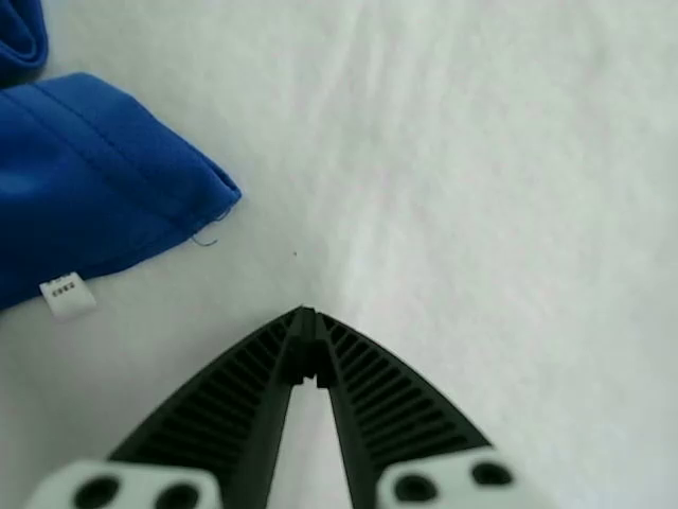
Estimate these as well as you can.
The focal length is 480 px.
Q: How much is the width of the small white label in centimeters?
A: 1.4 cm
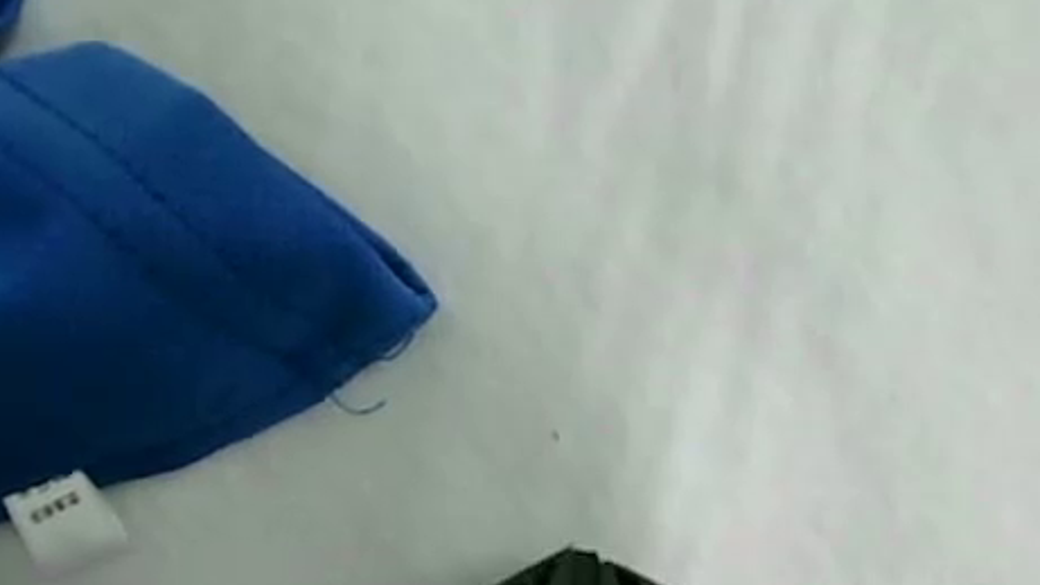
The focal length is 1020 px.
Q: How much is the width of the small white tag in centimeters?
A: 1.4 cm
